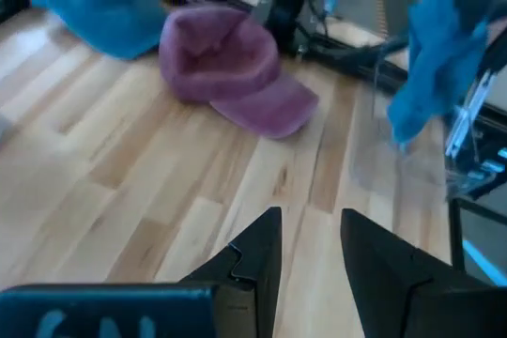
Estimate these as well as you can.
- Should the end effector go left or right so it's aligned with the hat seen at (219, 54)?
- left
- Give the along-axis distance from the fingertip plane to the hat seen at (219, 54).
- around 41.9 cm
